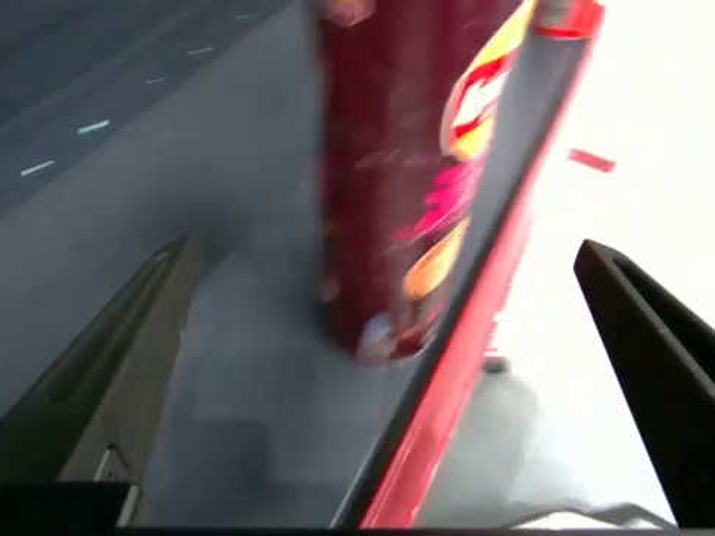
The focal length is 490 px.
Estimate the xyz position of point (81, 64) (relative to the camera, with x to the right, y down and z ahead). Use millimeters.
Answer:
(-193, -142, 340)

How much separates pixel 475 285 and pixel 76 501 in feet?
0.859

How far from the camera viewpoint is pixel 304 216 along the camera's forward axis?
1.077 ft

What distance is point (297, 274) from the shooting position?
29.8cm

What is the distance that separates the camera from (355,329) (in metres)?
0.241

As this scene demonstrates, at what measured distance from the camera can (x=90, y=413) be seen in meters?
0.074

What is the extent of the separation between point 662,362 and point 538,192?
29.0cm

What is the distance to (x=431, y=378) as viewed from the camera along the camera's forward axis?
0.262 m

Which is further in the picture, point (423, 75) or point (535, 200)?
point (535, 200)

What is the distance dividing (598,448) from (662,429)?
1297mm

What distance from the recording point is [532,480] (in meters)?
1.141

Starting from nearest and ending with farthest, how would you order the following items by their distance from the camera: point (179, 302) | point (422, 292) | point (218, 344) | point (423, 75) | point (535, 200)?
point (179, 302), point (423, 75), point (422, 292), point (218, 344), point (535, 200)

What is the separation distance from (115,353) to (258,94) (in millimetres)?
371

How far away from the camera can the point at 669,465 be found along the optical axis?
0.295ft

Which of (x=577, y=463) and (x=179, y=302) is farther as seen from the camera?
(x=577, y=463)

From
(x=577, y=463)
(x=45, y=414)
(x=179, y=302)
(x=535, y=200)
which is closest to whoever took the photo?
(x=45, y=414)

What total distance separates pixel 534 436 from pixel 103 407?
1.284 meters

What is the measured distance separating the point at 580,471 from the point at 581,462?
2.3cm

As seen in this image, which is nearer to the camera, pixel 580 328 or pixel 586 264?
pixel 586 264

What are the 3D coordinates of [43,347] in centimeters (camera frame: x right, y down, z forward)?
(-17.4, 4.4, 26.8)

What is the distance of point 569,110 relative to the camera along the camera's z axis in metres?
0.411

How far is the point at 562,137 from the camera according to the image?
0.395 metres

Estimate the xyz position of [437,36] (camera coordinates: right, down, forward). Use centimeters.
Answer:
(2.1, -6.0, 12.7)
